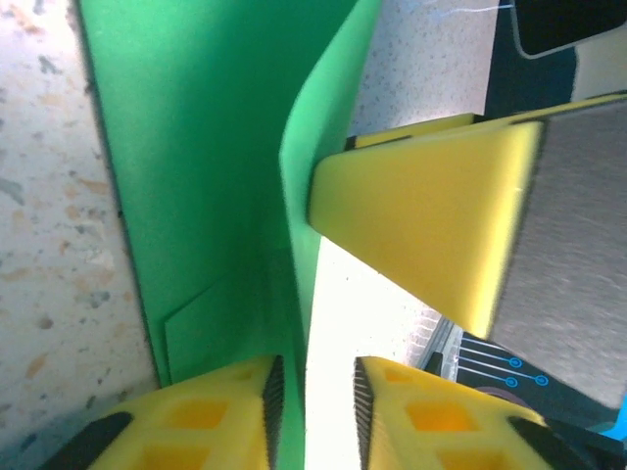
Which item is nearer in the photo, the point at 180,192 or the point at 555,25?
the point at 180,192

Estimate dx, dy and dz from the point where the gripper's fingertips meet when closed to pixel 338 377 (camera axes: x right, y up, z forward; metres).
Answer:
(0.010, -0.031, 0.082)

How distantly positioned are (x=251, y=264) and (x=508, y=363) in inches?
24.90

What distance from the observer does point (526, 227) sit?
5.9 cm

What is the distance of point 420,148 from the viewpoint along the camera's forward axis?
6.3cm

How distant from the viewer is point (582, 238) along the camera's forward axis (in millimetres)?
61

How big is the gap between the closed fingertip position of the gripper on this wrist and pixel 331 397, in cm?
8.8

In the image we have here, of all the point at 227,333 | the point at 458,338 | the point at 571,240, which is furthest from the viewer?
the point at 458,338

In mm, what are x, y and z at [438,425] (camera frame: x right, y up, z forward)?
(22, -33, 66)

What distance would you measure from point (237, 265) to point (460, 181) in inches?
2.15

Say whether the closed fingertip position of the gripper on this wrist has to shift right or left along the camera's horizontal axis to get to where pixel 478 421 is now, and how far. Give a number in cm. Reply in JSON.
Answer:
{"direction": "right", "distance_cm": 2.6}

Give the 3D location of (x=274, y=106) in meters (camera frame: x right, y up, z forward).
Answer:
(-0.009, 0.031, 0.092)

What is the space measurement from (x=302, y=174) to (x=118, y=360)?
0.050 metres

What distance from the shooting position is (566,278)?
2.44 inches

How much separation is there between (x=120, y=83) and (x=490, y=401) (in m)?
0.083

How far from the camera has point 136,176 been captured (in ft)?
0.220

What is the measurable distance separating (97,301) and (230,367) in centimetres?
3.0

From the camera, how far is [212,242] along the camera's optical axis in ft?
0.274

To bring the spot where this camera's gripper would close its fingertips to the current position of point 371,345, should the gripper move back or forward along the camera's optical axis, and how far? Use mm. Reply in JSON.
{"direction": "forward", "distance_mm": 118}

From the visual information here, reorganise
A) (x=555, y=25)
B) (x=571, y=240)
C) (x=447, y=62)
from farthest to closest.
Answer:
1. (x=447, y=62)
2. (x=555, y=25)
3. (x=571, y=240)

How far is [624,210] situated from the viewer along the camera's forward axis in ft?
0.198

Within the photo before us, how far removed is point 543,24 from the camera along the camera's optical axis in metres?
0.119

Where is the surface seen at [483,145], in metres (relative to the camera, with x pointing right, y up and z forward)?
(0.026, 0.014, 0.058)

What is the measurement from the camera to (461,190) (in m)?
0.060

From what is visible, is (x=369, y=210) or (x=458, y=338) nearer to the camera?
(x=369, y=210)

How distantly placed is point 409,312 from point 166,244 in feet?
0.777

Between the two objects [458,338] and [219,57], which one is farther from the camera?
[458,338]
